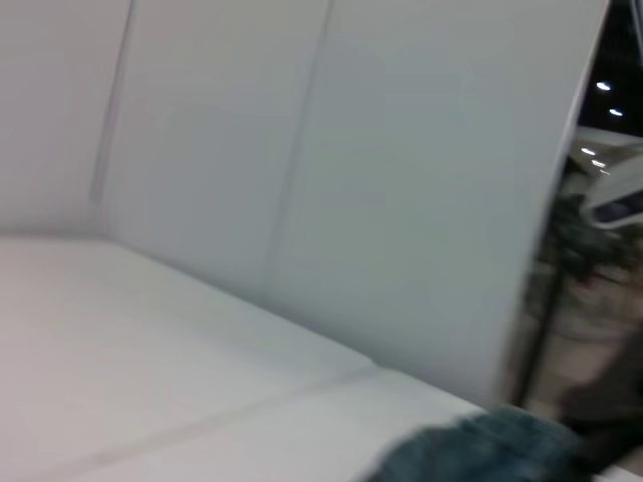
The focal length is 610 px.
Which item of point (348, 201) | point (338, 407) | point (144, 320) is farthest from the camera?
point (348, 201)

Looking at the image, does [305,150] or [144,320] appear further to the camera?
[305,150]

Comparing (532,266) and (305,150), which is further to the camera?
(305,150)

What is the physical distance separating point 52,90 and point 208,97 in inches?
9.34

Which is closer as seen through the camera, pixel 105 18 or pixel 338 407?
pixel 338 407

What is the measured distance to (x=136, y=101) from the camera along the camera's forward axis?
107.0cm

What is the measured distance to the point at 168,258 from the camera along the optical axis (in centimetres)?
106.8

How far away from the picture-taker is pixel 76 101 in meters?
0.999

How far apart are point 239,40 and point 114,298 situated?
45.6cm

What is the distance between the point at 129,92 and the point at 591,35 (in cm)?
73.4

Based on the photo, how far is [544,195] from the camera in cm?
78.7

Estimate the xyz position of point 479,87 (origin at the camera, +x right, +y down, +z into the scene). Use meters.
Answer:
(0.219, -0.209, 0.821)

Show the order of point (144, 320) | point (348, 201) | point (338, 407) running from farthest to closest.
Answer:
point (348, 201) → point (144, 320) → point (338, 407)

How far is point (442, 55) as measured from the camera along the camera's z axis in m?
0.843

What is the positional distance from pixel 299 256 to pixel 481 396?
333mm

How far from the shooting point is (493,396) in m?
0.816

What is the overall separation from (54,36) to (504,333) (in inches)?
30.88

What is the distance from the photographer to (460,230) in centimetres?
83.3

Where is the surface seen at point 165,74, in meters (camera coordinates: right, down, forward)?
(-0.254, -0.289, 1.046)

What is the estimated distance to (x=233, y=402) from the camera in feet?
1.974

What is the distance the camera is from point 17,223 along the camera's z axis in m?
0.973

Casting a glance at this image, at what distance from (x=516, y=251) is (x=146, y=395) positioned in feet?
1.630

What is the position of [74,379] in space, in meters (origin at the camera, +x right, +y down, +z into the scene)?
(-0.218, 0.123, 0.562)
